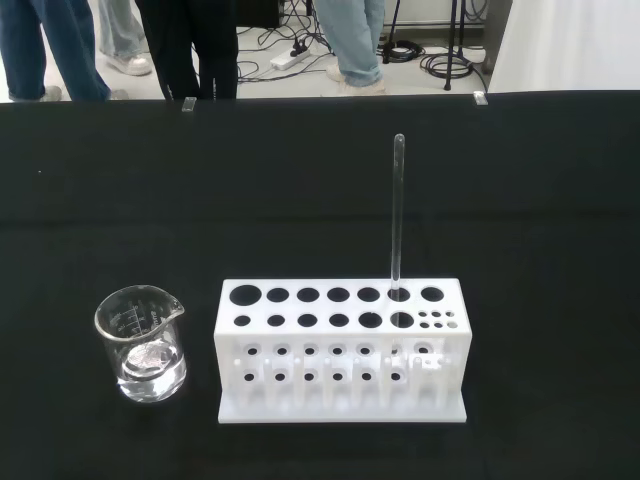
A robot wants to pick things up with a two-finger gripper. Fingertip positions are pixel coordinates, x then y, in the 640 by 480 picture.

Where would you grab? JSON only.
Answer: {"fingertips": [[93, 347], [192, 315]]}

